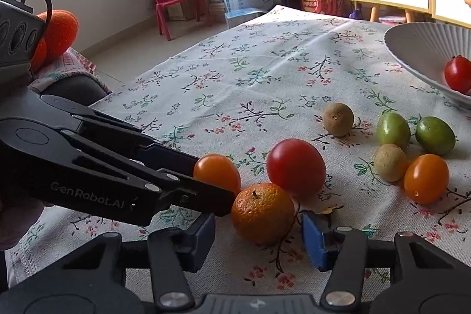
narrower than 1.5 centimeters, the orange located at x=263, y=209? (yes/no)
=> No
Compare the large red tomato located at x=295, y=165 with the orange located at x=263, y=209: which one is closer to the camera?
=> The orange
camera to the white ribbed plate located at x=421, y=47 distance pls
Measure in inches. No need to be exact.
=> 11 inches
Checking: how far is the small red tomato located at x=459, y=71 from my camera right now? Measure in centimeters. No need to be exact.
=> 21 centimeters
